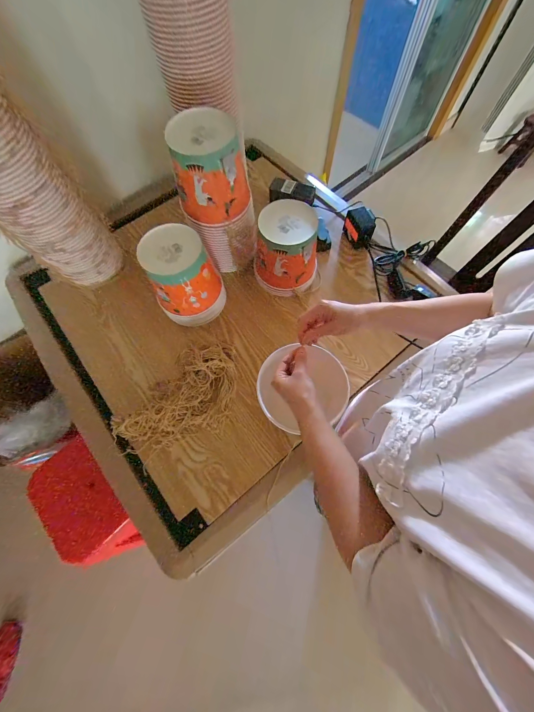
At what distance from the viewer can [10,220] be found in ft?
1.685

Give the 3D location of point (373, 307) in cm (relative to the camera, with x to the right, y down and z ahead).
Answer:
(17.4, -7.8, 42.5)

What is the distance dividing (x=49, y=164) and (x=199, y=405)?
55.9 cm

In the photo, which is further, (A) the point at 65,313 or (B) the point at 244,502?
(A) the point at 65,313

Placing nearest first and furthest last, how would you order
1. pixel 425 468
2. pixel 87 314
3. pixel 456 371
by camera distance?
1. pixel 425 468
2. pixel 456 371
3. pixel 87 314

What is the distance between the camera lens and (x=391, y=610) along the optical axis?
251 mm

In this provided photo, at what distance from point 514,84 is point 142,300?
268.4 cm

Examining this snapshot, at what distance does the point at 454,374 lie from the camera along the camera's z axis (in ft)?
0.903

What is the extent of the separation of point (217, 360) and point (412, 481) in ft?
1.447

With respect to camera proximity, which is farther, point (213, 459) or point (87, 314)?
point (87, 314)

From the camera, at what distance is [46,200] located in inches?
20.35

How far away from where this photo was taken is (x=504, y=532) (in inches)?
6.51

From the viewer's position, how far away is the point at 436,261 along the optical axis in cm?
110.7

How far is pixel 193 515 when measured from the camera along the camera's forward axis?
51.7 cm

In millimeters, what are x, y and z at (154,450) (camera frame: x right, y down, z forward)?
(-240, 201, 554)

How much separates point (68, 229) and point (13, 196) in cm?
10.4

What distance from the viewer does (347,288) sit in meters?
0.692

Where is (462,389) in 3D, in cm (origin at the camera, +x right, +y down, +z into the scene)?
(19.4, 3.3, 25.7)

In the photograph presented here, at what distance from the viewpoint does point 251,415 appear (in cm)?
58.3

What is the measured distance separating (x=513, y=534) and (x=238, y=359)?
0.513 meters

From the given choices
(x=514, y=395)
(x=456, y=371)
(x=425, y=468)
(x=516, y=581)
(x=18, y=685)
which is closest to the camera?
(x=516, y=581)

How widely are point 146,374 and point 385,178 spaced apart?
224.8 cm

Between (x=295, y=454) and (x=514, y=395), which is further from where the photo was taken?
(x=295, y=454)
